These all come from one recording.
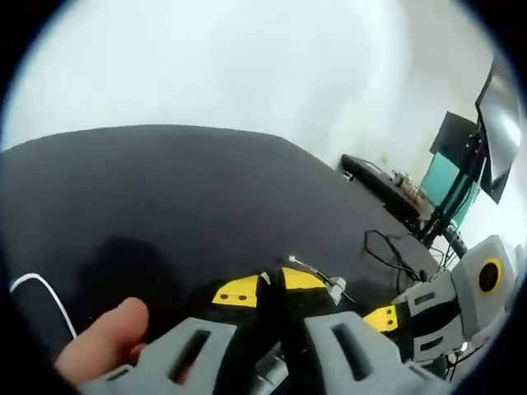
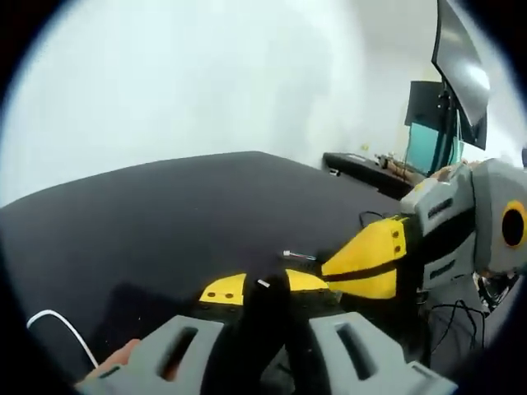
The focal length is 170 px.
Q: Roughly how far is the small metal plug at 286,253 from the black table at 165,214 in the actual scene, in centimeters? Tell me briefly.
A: Estimated: 13.8 cm.
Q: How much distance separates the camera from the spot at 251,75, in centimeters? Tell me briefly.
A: Roughly 44.7 cm from the viewpoint.
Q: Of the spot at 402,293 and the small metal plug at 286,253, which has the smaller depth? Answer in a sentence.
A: The spot at 402,293 is closer.
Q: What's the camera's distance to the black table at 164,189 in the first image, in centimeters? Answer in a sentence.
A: It's about 15.8 cm away.
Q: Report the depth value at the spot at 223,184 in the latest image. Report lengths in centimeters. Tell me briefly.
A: Estimated at 28.3 cm.
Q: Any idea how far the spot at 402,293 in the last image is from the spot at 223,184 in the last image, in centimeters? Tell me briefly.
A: Close to 27.6 cm.
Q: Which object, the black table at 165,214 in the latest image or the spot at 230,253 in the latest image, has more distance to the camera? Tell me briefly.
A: The black table at 165,214 in the latest image.
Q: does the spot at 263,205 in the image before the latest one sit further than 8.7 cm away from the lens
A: yes
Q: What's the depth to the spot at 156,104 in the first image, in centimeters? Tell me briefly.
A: About 27.3 cm.
